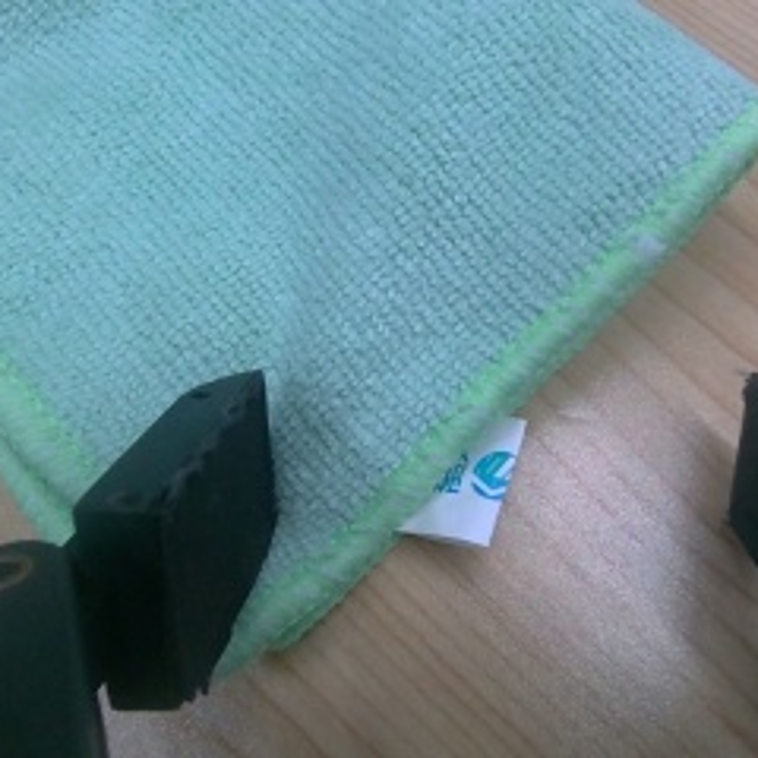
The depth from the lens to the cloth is 10.7 cm.
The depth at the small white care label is 10.3 cm.
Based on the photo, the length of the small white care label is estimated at 2.0 cm.
